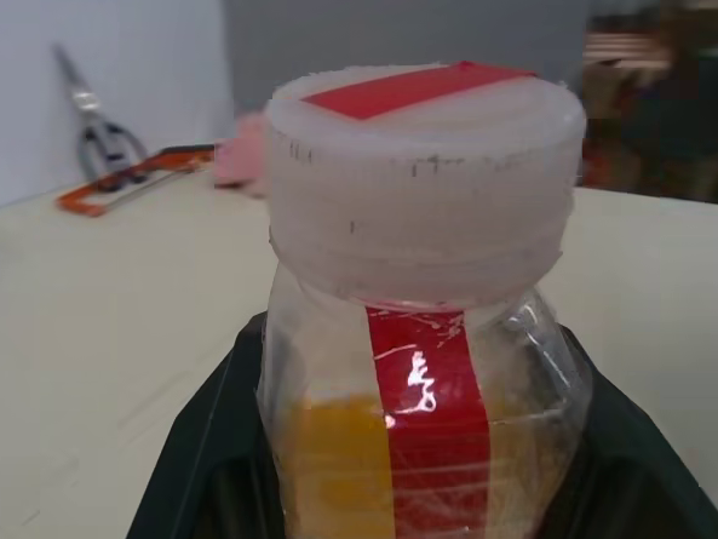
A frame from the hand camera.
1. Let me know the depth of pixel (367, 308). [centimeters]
Depth: 6.2 cm.
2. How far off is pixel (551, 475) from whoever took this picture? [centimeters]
Looks like 6.3 cm.
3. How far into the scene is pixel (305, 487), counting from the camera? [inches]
The camera is 2.5 in from pixel (305, 487).
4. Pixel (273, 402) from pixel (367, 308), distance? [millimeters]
Close to 18 mm.
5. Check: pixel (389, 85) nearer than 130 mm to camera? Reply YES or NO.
YES
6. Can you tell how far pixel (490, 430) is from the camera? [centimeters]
It's about 5.8 cm away.
